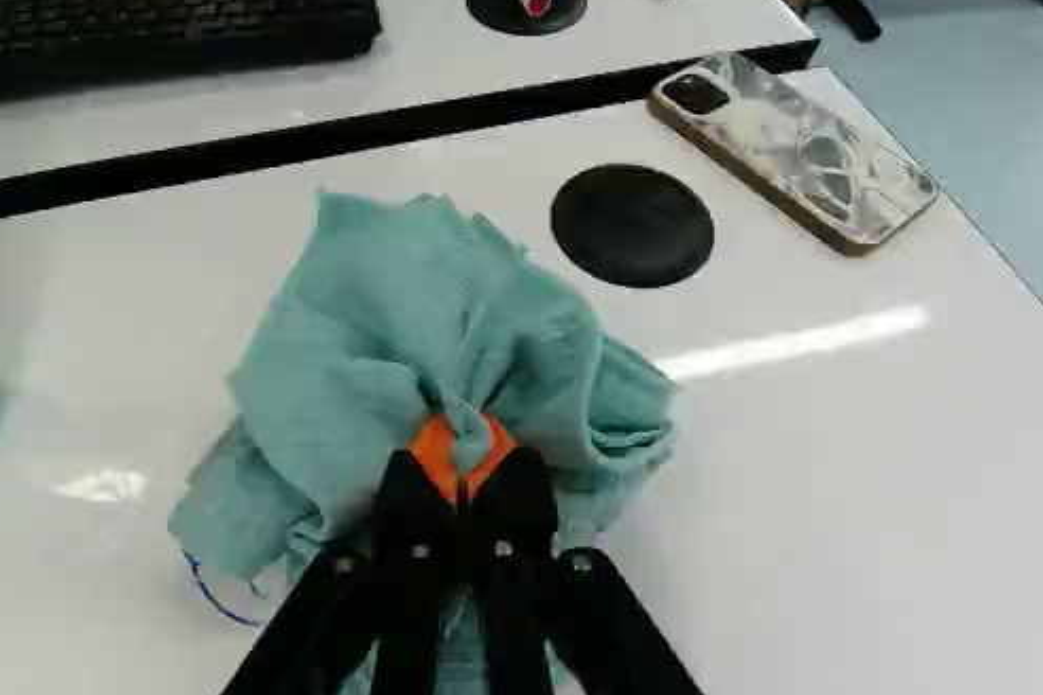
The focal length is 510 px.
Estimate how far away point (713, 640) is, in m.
0.189
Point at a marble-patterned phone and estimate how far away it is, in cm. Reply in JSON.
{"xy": [800, 157], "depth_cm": 29.4}
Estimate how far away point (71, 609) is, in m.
0.195
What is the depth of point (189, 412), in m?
0.234
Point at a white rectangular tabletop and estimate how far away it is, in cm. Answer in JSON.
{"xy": [800, 543], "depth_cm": 20.5}
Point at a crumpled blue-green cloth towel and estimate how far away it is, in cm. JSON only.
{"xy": [399, 318], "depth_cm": 15.2}
